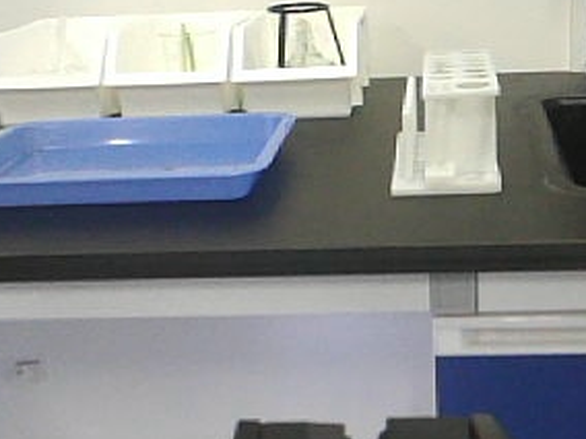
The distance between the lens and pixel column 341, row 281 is 0.82 meters.
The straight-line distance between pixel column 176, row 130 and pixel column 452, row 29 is 0.50 meters.
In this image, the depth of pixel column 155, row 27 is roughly 1.42 meters.
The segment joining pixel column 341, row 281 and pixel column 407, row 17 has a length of 0.74 meters.
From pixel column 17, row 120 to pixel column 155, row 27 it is 0.23 meters.
